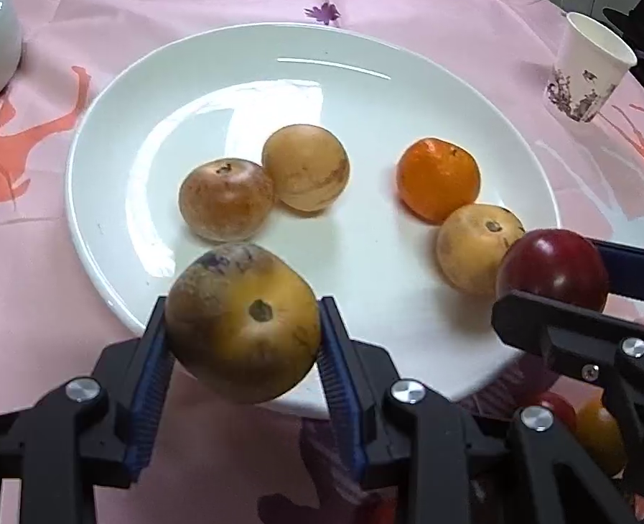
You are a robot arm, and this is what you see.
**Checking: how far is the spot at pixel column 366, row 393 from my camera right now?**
0.087 m.

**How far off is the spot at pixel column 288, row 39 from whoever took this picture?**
0.270 m.

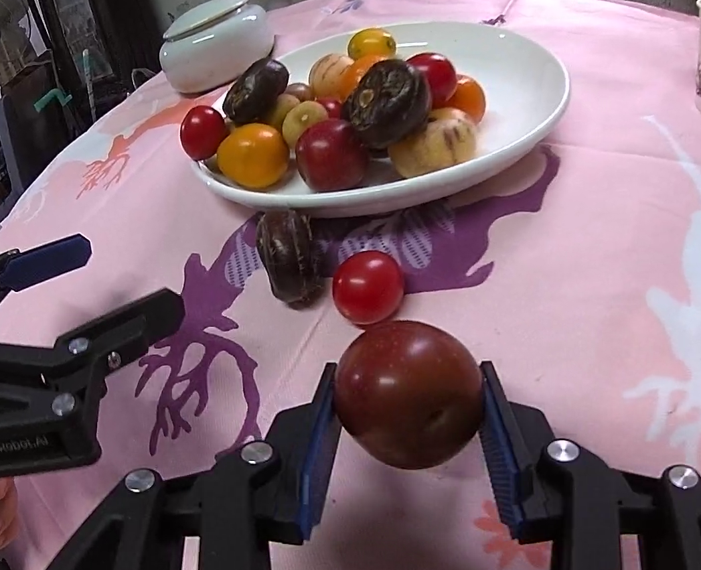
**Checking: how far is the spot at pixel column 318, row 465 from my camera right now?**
0.083 m.

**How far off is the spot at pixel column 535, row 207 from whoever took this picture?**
0.186 m.

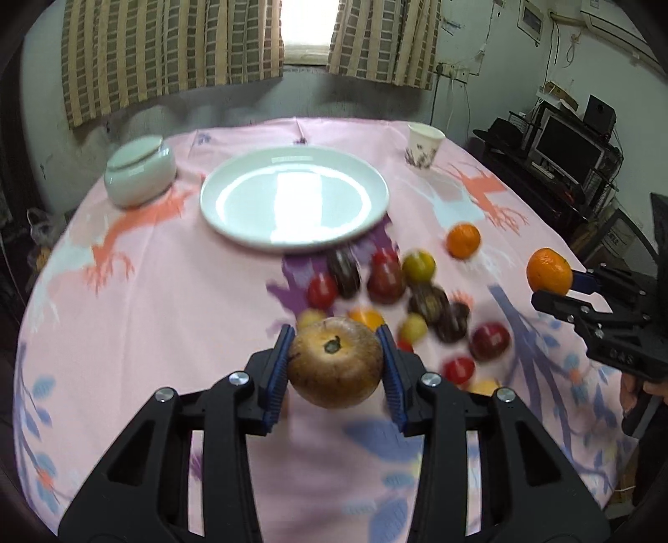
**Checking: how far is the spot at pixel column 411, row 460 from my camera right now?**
0.149 m.

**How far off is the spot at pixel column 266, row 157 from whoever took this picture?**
0.394 m.

